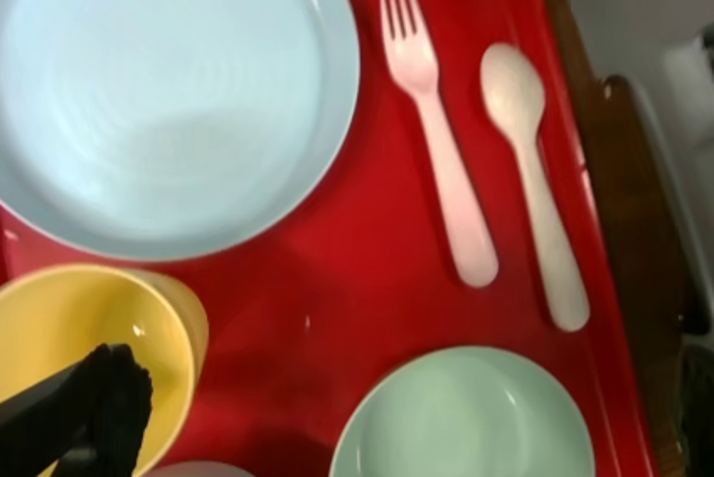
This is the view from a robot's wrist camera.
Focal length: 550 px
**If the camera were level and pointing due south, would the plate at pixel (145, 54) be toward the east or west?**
East

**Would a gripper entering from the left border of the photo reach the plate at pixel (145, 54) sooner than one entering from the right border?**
Yes

